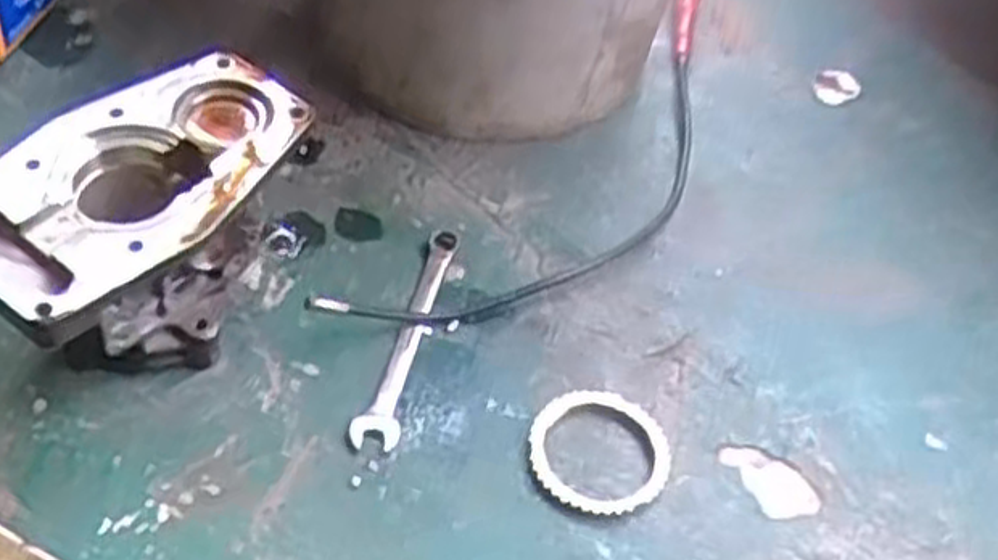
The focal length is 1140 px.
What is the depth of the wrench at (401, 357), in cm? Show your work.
Edge pixels: (454, 232), (358, 452)
True size parallel to the image plane ≈ 14.6 cm
Size in pixels = √((454 - 358)² + (452 - 232)²) = 240 px
Depth = focal length · true size / size in pixels = 1140 · 14.6 / 240 = 69.3 cm
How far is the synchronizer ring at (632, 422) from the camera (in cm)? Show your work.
Edge pixels: (526, 453), (672, 453)
True size parallel to the image plane ≈ 8.3 cm
Size in pixels = 672 - 526 = 146 px
Depth = focal length · true size / size in pixels = 1140 · 8.3 / 146 = 64.8 cm
